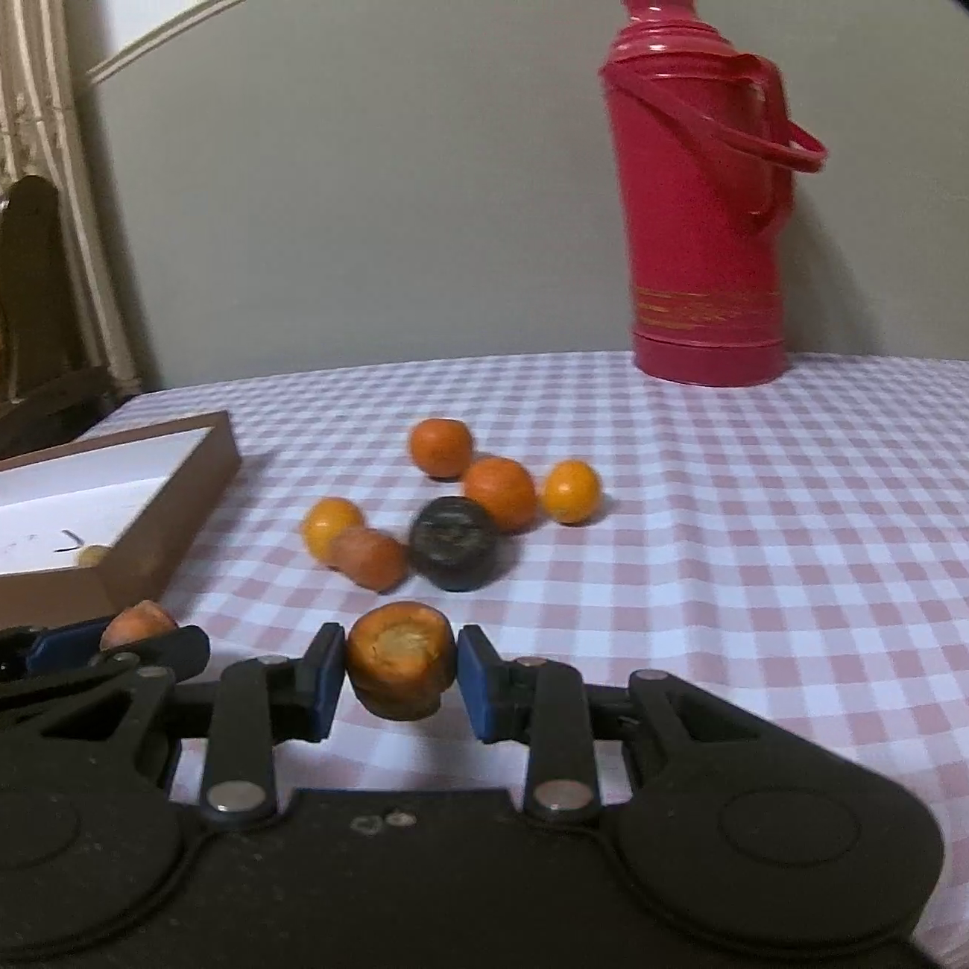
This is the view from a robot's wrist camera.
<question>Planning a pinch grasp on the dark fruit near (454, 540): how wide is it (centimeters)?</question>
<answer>Approximately 3.9 centimeters.</answer>
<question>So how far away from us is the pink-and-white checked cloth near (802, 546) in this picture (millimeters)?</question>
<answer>Approximately 213 millimeters.</answer>
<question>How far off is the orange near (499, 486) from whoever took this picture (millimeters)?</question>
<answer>Approximately 264 millimeters.</answer>
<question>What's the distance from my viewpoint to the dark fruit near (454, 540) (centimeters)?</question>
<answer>Approximately 23.9 centimeters.</answer>
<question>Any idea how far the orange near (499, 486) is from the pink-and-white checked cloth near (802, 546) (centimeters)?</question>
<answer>Approximately 15.4 centimeters.</answer>
